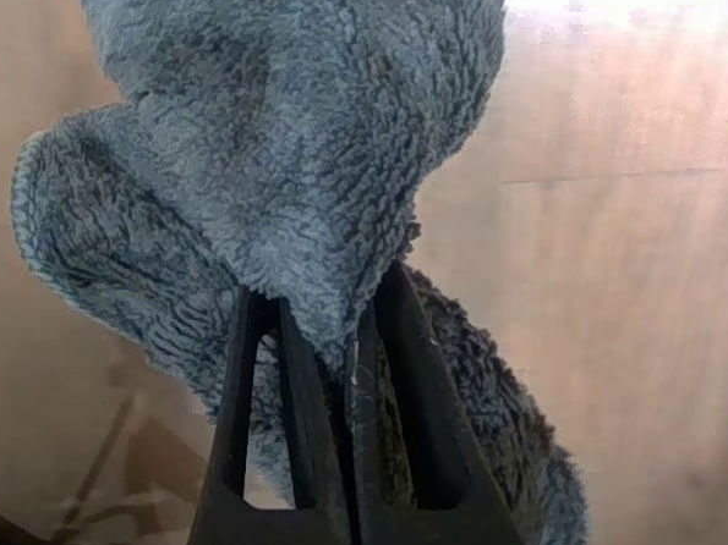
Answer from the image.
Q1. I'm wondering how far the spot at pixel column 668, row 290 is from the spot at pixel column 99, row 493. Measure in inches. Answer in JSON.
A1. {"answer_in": 16.0}

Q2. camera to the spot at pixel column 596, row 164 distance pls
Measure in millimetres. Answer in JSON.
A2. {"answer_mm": 485}

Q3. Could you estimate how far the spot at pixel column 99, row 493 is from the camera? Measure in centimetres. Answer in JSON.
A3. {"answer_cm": 53.3}

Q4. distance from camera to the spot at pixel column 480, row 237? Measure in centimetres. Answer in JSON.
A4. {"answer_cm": 49.2}

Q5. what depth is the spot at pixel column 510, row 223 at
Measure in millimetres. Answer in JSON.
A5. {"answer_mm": 491}

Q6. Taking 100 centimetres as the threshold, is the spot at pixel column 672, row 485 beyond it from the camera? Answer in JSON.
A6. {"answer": false}

